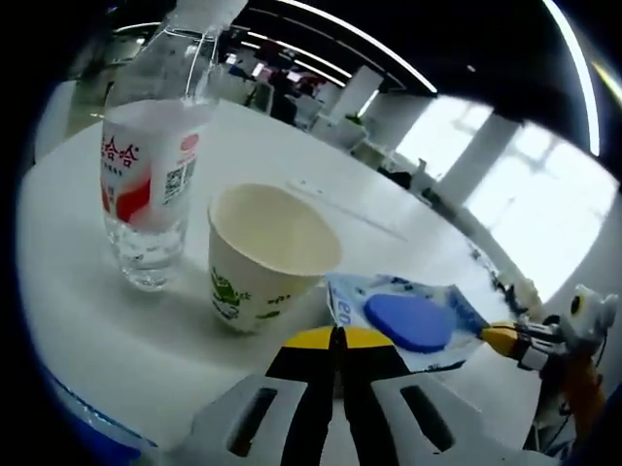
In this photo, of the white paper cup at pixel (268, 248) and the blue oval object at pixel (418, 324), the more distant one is the blue oval object.
